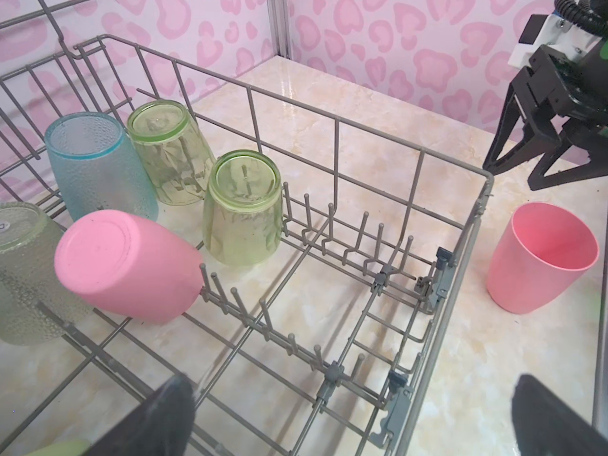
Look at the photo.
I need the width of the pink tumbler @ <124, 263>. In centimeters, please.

~7.0 centimeters

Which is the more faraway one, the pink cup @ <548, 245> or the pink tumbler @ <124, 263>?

the pink cup

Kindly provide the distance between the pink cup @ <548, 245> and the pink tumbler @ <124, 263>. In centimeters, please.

~39.9 centimeters

